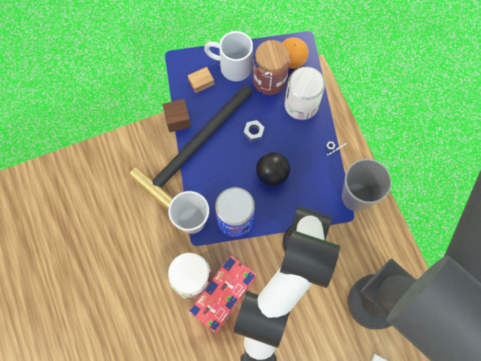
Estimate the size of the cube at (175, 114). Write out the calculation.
Real size: about 6.0 cm
Edges: (173, 101), (179, 129)
Size in pixels = sqrt((179 - 173)^2 + (129 - 101)^2) = 29 px
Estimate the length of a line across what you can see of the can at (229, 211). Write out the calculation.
Real size: about 7.1 cm
Edges: (216, 211), (253, 211)
Size in pixels = 253 - 216 = 37 px
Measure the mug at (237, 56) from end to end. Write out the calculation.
Real size: about 9.8 cm
Edges: (222, 38), (250, 73)
Size in pixels = sqrt((250 - 222)^2 + (73 - 38)^2) = 45 px
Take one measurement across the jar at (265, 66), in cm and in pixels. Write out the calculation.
Real size: about 7.3 cm
Edges: (253, 65), (288, 69)
Size in pixels = sqrt((288 - 253)^2 + (69 - 65)^2) = 35 px
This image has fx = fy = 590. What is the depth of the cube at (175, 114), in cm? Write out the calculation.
Depth = focal length * real size / size in pixels = 590 * 6.0 / 29 = 122.1 cm
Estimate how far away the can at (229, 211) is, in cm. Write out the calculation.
Depth = focal length * real size / size in pixels = 590 * 7.1 / 37 = 113.2 cm
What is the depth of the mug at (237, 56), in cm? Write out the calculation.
Depth = focal length * real size / size in pixels = 590 * 9.8 / 45 = 128.5 cm
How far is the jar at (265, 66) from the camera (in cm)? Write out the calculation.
Depth = focal length * real size / size in pixels = 590 * 7.3 / 35 = 123.1 cm
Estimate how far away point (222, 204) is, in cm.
110.6
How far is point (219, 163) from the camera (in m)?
1.246
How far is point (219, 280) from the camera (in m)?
1.093
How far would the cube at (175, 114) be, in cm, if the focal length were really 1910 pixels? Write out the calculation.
Depth = focal length * real size / size in pixels = 1910 * 6.0 / 29 = 395.2 cm
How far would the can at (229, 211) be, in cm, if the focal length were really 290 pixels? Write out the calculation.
Depth = focal length * real size / size in pixels = 290 * 7.1 / 37 = 55.6 cm
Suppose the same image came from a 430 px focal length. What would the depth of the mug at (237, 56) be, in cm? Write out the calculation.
Depth = focal length * real size / size in pixels = 430 * 9.8 / 45 = 93.6 cm
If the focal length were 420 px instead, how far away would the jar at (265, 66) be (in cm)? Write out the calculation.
Depth = focal length * real size / size in pixels = 420 * 7.3 / 35 = 87.6 cm
